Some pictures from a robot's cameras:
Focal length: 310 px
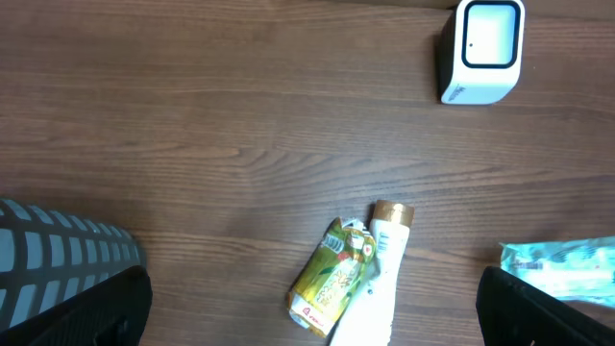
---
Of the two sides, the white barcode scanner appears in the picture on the right.
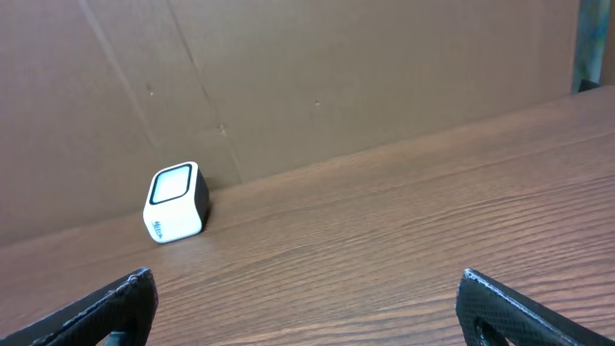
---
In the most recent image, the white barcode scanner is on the left.
